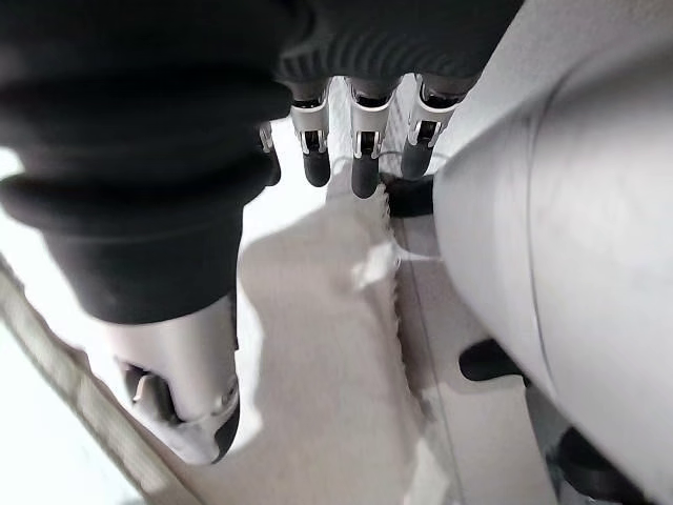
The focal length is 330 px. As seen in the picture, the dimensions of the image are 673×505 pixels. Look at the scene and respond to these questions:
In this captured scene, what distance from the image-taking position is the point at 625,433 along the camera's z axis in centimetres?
12.0

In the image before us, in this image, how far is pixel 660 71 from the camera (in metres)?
0.103

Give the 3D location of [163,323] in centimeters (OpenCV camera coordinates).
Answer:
(-6.0, 2.1, 12.7)

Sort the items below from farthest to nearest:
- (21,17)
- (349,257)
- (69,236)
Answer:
(349,257), (69,236), (21,17)

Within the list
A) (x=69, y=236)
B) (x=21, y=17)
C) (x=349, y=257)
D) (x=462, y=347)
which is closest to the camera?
(x=21, y=17)

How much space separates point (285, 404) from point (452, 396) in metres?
0.369

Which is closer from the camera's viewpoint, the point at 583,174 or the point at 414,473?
the point at 583,174

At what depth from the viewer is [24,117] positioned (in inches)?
3.09

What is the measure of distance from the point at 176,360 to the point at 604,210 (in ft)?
0.555

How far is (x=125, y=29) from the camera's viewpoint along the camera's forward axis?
7.4 cm

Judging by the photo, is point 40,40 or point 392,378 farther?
point 392,378

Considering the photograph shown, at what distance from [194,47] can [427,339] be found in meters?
0.607

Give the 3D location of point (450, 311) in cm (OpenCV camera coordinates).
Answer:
(24.5, 8.2, 62.4)

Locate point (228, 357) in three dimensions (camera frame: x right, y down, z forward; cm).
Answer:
(-4.3, 4.2, 15.6)

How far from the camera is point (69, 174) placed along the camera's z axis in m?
0.089

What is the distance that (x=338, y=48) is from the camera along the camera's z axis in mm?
115

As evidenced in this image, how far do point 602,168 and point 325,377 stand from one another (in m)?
0.348

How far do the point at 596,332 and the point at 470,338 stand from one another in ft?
1.791

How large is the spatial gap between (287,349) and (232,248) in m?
0.276

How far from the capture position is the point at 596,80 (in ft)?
0.404

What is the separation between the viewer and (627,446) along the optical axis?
12.1cm

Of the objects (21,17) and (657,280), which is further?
(657,280)

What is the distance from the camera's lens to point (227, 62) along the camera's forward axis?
0.291 ft
